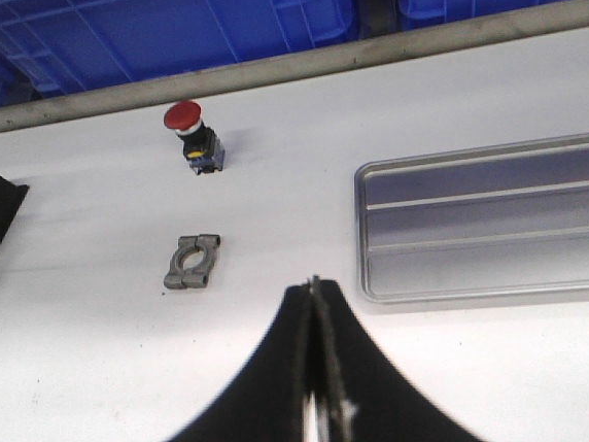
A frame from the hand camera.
what is distance of the tray at pixel (527, 217) to the camera
Reply in plain English. The tray at pixel (527, 217) is at a depth of 40.8 cm.
Does aligning the hand with the tray at pixel (527, 217) involve moving right? Reply YES or NO. YES.
